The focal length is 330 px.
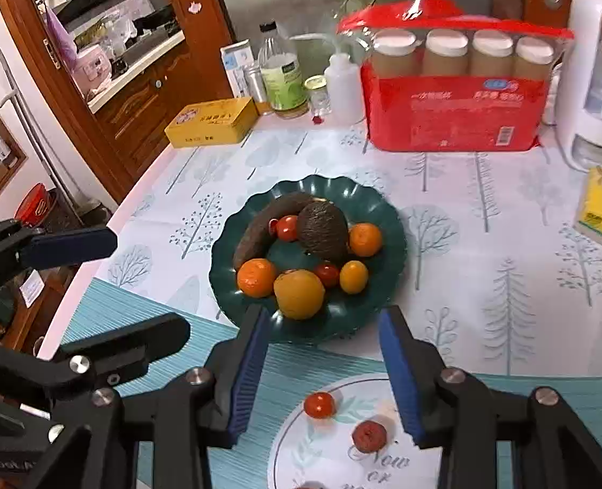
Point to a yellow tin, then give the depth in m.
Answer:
(210, 122), 0.586 m

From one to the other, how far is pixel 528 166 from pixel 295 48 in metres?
0.45

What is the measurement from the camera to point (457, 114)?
0.39 m

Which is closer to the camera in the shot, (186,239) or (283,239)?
(283,239)

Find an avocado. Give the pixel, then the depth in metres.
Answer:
(325, 228), 0.358 metres

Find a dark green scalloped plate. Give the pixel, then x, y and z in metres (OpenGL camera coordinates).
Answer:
[391, 282], at (0.095, -0.041, -0.336)

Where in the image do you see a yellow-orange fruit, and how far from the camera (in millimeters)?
[298, 293], 327 millimeters

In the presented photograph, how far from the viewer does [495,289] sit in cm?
31.9

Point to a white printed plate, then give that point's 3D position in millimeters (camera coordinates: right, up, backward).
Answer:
[306,454], at (2, -204, -270)

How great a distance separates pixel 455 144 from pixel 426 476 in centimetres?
44.2

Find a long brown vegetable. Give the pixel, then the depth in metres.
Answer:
[261, 234], 0.406 metres

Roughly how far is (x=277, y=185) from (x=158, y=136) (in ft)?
4.31

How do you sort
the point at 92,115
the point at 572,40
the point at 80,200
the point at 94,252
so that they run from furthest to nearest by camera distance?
the point at 80,200 → the point at 92,115 → the point at 572,40 → the point at 94,252

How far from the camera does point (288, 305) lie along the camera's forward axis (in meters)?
0.33

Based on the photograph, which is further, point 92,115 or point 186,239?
point 92,115

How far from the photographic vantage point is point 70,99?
910 millimetres

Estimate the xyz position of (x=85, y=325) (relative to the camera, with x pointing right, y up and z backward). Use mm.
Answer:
(-341, -131, -424)

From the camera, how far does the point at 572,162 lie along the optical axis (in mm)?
373

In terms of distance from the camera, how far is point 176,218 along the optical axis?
51.2cm

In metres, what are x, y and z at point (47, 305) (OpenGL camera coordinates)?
(-1.125, -0.282, -1.113)

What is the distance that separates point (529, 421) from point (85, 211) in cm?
171.5

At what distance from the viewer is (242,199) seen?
50.1 cm

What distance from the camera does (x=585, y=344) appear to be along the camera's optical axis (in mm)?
245
